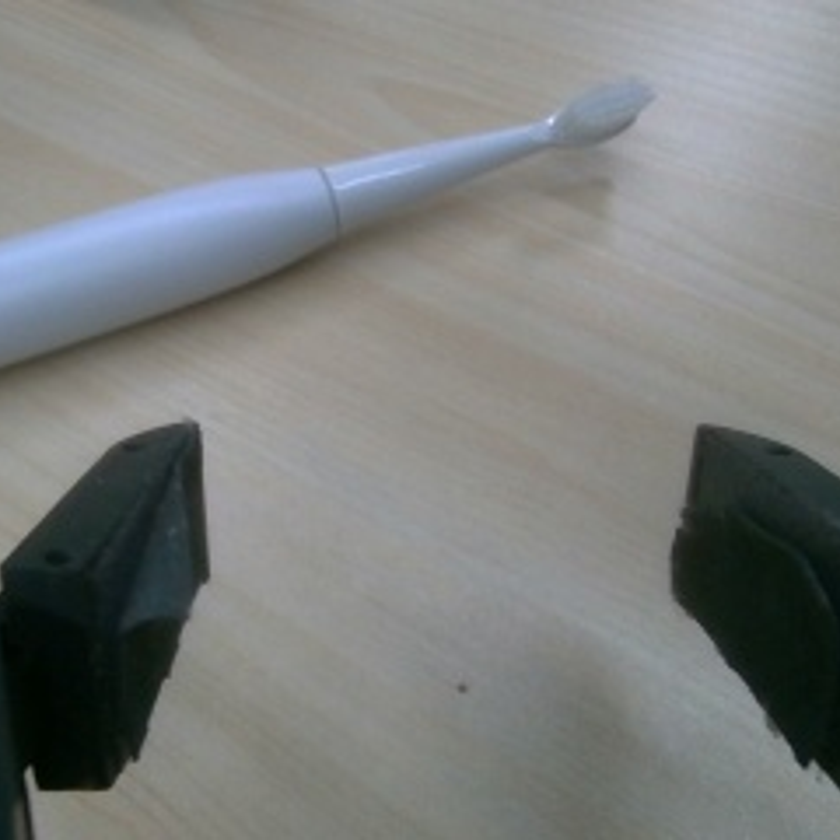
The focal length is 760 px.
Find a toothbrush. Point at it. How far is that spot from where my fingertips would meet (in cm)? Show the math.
Where the fingertips would meet: pixel (433, 464), depth: about 11.2 cm
Toothbrush: pixel (36, 292), depth: about 16.1 cm
Forward = object depth - fingertip depth = 16.1 - 11.2 = 4.9 cm
Right of the fingertips: about -8.0 cm
Down from the fingertips: about -3.4 cm
Total distance = sqrt(forward^2 + right^2 + down^2) = sqrt(4.9^2 + (-8.0)^2 + (-3.4)^2) = 10.0 cm
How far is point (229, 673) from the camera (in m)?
0.138
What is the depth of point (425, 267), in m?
0.185
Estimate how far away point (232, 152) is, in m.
0.208
